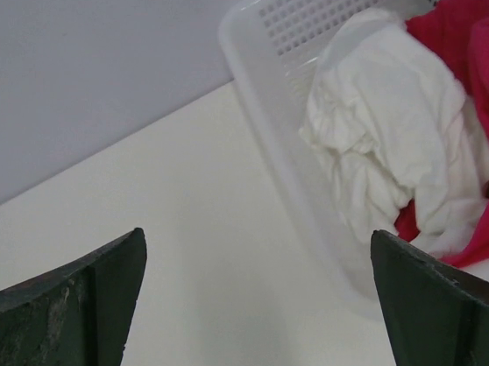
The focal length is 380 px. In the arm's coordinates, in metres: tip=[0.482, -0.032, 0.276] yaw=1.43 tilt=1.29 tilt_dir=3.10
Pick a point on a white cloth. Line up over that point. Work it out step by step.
White cloth: pixel (392, 130)
Going straight down, the gripper lands at: (342, 304)
Gap right in the image ≈ 0.064 m
Gap up in the image ≈ 0.131 m
Image right, in the arm's axes = (cos(yaw), sin(yaw)) = (cos(1.43), sin(1.43)) = (0.140, 0.990)
Image up, in the arm's axes = (-sin(yaw), cos(yaw)) = (-0.990, 0.140)
Move = gap right × image right + gap up × image up = 0.064 × (0.140, 0.990) + 0.131 × (-0.990, 0.140) = (-0.121, 0.082) m
Target = tip + move = (0.482, -0.032) + (-0.121, 0.082) = (0.361, 0.050) m
Length of the move = √((-0.121)² + 0.082²) = 0.146 m
Lined up before moving (within 0.02 m)? 0.146 ≥ 0.02, so no
